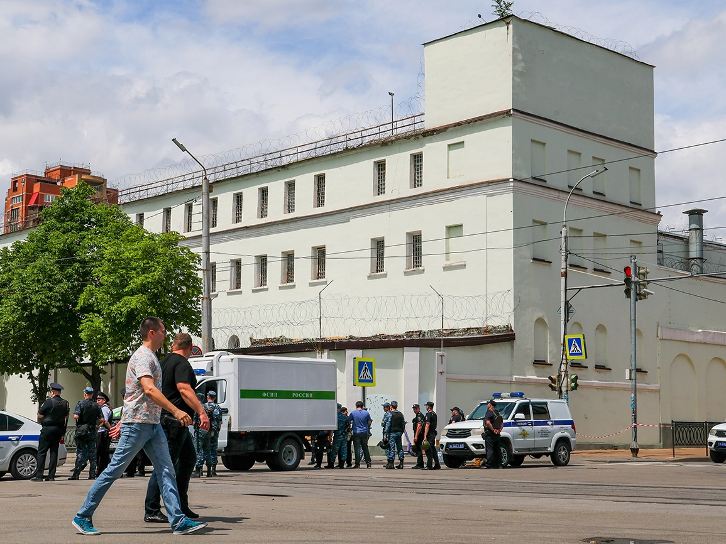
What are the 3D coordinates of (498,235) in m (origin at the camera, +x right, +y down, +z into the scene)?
(5.44, -1.45, 41.32)

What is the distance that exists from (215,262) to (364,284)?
11580 mm

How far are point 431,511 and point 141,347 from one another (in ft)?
17.0

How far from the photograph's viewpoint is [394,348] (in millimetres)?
36894

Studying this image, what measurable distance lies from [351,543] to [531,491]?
9.58 meters

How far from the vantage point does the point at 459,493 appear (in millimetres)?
17467

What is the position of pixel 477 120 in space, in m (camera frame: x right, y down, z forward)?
(4.77, -6.30, 42.96)

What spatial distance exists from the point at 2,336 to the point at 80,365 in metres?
3.90

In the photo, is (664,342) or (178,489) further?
(664,342)

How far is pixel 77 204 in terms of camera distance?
4960cm

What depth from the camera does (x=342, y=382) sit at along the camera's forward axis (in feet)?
126

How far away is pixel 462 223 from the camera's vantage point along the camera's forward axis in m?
42.8

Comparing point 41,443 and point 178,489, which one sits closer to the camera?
point 178,489

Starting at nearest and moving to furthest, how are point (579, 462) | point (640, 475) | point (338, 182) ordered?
point (640, 475) → point (579, 462) → point (338, 182)

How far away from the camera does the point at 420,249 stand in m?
44.6

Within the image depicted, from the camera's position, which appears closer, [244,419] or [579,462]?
[244,419]

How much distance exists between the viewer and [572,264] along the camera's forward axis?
142 feet

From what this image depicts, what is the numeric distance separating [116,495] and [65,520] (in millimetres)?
4491

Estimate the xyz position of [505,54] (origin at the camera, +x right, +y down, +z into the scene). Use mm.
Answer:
(5892, -9034, 42780)

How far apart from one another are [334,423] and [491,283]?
15335 millimetres

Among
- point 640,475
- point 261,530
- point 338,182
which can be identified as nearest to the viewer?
point 261,530

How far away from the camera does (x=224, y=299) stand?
53.1m

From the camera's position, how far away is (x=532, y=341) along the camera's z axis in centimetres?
4081
